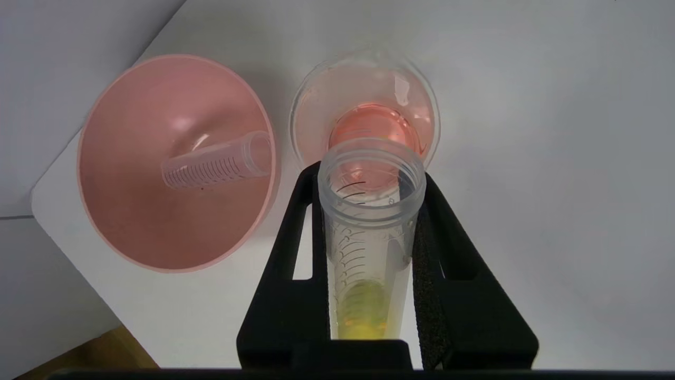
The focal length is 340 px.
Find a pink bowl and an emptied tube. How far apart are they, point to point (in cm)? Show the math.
Pink bowl: at (132, 231), depth ≈ 25.5 cm
Emptied tube: at (218, 166), depth ≈ 24.9 cm
Offset across the image ≈ 8.4 cm
Depth offset = 25.5 - 24.9 = 0.6 cm
Straight-line distance = √(offset across the image² + depth offset²) = √(8.4² + 0.6²) = 8.4 cm
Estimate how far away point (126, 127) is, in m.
0.269
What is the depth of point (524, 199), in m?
0.266
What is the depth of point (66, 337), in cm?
64.6
